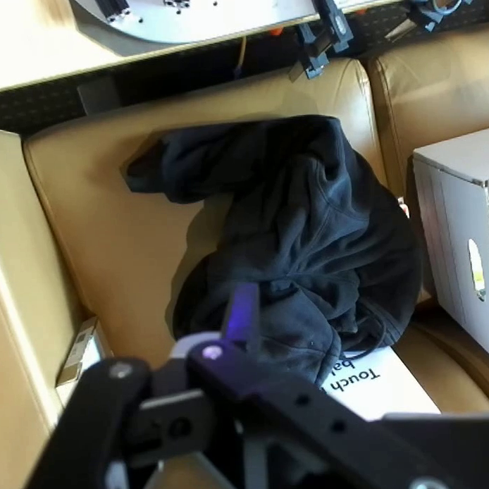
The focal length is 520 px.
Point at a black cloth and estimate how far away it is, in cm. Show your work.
Pixel: (302, 240)
Edges: (244, 122), (324, 378)
Apparent size = sqrt((324 - 244)^2 + (378 - 122)^2) = 268 px
True size ≈ 42.5 cm
Depth = focal length * true size / apparent size = 520 * 42.5 / 268 = 82.5 cm
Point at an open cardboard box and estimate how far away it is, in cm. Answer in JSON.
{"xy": [453, 232], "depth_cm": 82.8}
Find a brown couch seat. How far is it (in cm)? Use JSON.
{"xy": [146, 261], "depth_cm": 86.9}
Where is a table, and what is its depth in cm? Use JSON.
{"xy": [13, 50], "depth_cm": 55.2}
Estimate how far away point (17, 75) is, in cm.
55.7
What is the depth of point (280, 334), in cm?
75.9
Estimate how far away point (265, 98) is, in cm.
87.4
